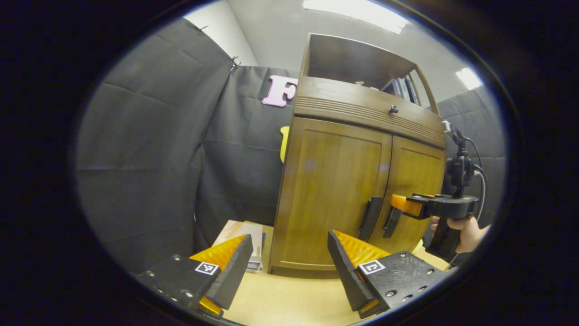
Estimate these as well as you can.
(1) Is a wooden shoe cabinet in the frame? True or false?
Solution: true
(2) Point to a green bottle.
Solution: I can't see the green bottle here.
